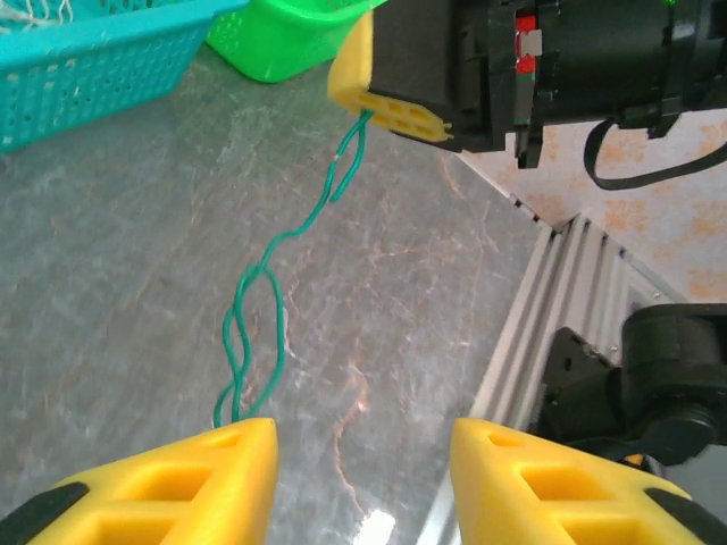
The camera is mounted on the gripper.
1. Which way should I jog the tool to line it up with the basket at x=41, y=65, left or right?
left
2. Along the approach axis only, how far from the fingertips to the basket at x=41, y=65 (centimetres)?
17.2
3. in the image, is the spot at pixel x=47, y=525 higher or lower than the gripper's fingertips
lower
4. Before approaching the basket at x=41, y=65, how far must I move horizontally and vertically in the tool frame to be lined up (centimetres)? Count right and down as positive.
-16.2, -6.9
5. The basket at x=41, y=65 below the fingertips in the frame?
no
